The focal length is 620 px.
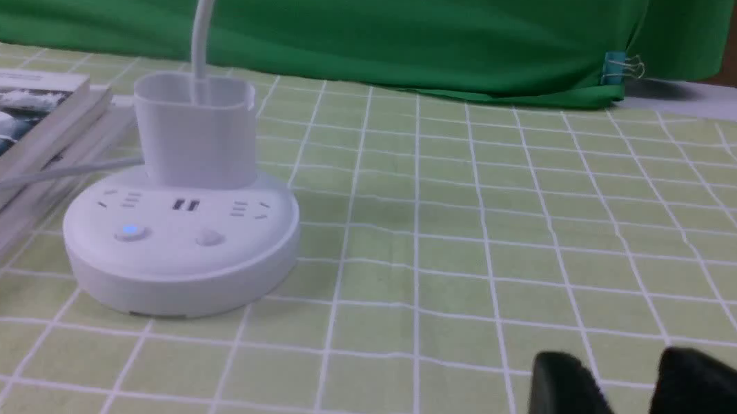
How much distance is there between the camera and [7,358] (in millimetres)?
310

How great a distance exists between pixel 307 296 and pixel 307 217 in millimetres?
89

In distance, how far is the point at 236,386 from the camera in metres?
0.311

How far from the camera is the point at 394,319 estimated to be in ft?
1.196

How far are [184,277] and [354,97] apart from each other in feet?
1.182

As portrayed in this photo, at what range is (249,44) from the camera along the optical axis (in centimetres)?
68.7

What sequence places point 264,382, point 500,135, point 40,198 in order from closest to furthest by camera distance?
1. point 264,382
2. point 40,198
3. point 500,135

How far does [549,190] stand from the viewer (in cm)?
52.0

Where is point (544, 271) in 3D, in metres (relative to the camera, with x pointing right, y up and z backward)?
(0.119, -0.044, -0.421)

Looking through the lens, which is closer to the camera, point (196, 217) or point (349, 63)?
point (196, 217)

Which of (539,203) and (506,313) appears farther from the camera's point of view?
(539,203)

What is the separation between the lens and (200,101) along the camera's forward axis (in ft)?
1.258

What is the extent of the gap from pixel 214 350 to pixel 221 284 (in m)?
0.036

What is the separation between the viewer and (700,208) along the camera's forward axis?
0.516 meters

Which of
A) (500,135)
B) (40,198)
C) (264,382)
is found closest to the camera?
(264,382)

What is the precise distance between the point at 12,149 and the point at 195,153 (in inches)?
5.12

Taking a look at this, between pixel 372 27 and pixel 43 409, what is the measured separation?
1.661ft

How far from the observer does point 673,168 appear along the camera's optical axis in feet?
1.893

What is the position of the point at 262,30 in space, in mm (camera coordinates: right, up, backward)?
(-114, 191, -687)

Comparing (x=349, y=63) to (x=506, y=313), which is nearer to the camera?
(x=506, y=313)

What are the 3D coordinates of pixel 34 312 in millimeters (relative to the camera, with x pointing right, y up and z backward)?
(-179, -57, -339)

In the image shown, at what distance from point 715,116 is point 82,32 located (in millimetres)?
705

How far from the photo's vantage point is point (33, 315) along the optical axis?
33.6cm
